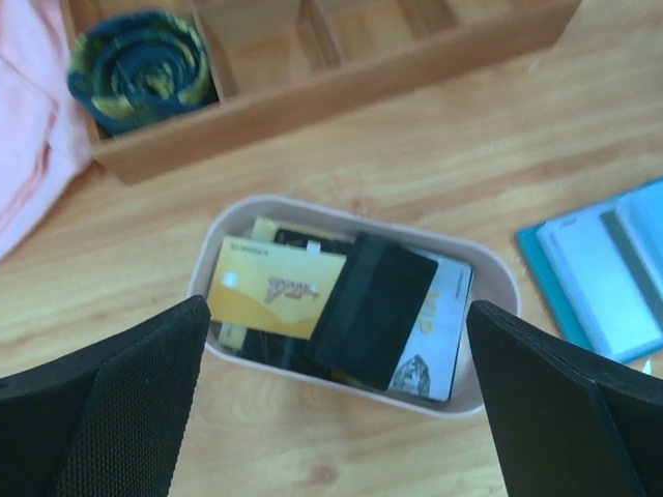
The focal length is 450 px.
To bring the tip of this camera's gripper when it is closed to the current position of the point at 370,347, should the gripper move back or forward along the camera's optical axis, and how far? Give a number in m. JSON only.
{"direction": "forward", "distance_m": 0.113}

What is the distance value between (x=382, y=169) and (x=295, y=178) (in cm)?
6.3

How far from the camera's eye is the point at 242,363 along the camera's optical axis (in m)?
0.268

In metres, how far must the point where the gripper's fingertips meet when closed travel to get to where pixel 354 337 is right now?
0.121

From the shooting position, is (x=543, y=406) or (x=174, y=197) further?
(x=174, y=197)

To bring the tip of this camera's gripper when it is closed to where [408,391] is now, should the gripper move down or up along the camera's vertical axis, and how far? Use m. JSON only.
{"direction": "down", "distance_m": 0.065}

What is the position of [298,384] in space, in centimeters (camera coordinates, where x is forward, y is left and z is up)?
(28.6, 2.1, -8.7)

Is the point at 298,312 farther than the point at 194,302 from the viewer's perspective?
Yes

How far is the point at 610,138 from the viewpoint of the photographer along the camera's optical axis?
32.3cm

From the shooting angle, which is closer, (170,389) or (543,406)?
(543,406)

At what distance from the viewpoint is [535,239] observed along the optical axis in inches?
11.67

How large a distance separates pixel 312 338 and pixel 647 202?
244 mm

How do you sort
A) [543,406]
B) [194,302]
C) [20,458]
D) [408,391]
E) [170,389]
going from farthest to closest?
[408,391]
[194,302]
[170,389]
[543,406]
[20,458]

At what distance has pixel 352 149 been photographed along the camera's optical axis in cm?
33.1

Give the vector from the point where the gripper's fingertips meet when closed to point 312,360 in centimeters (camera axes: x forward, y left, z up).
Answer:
(11.7, 1.3, -4.7)

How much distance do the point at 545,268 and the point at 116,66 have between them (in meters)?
0.318

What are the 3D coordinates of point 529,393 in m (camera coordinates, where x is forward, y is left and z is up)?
(0.101, -0.046, -0.033)

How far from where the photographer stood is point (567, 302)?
283 millimetres

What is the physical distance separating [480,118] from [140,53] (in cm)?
24.6

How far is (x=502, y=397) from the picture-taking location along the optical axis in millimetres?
118

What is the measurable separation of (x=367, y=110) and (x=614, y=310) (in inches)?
8.58

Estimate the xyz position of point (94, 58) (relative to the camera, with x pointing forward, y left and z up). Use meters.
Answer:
(0.297, 0.157, 0.126)

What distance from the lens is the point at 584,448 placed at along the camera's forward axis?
0.257ft

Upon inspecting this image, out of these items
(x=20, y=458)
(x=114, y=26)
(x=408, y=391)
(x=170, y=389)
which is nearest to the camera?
(x=20, y=458)

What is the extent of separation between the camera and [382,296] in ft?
0.892

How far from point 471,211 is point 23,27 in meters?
0.359

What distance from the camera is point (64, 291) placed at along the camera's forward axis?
311 mm
